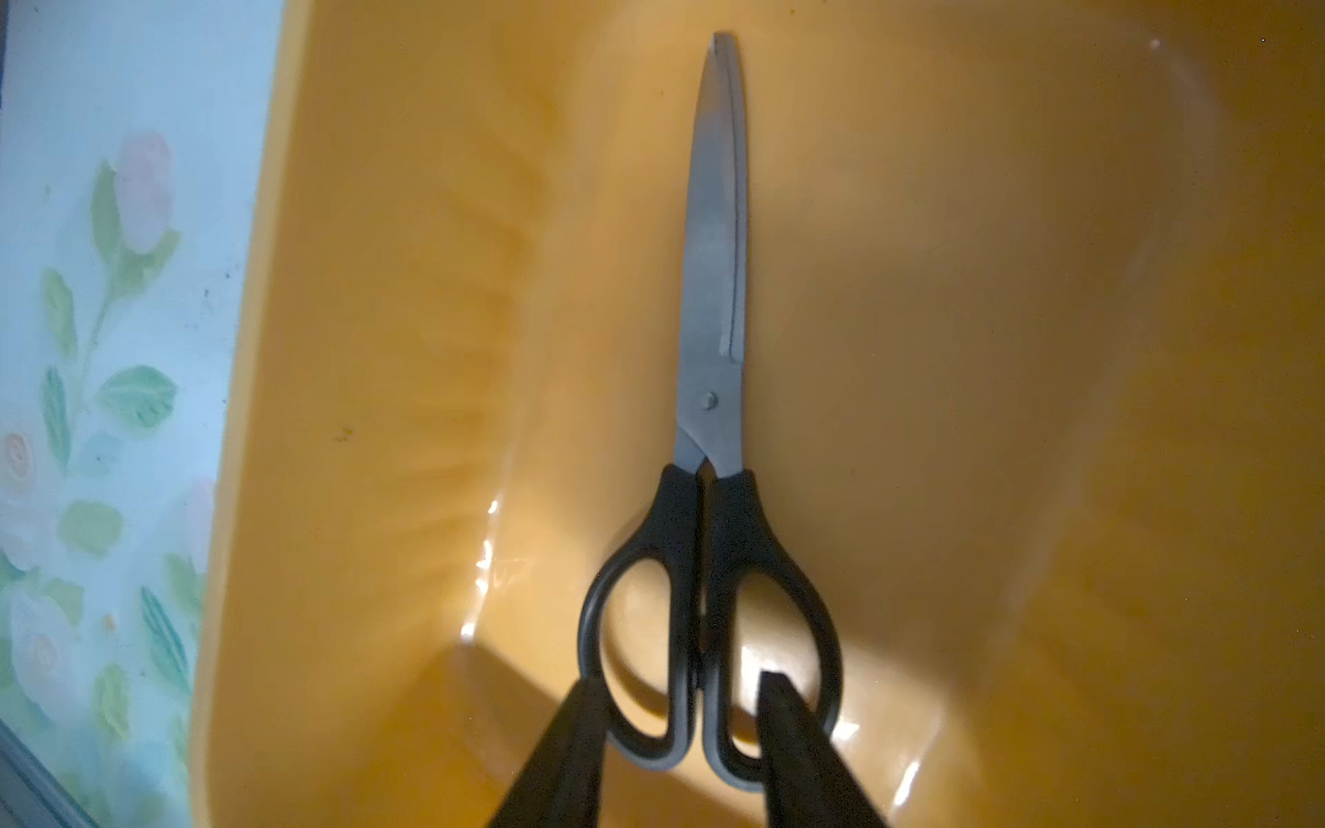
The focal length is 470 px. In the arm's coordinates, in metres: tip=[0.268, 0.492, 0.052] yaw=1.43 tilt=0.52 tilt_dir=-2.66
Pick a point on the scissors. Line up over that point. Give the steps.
Scissors: pixel (747, 550)
Going straight down, the gripper lands at: (698, 645)
Offset right in the picture ≈ 0.012 m
Offset up in the picture ≈ 0.023 m
Picture right, in the arm's axes = (cos(yaw), sin(yaw)) = (cos(1.43), sin(1.43)) = (0.140, 0.990)
Picture up, in the arm's axes = (-sin(yaw), cos(yaw)) = (-0.990, 0.140)
Move = offset right × picture right + offset up × picture up = 0.012 × (0.140, 0.990) + 0.023 × (-0.990, 0.140) = (-0.021, 0.015) m
New position = tip + move = (0.268, 0.492) + (-0.021, 0.015) = (0.247, 0.507) m
Distance to move = √((-0.021)² + 0.015²) = 0.026 m
Lined up to begin with (within 0.02 m)? 0.026 ≥ 0.02, so no
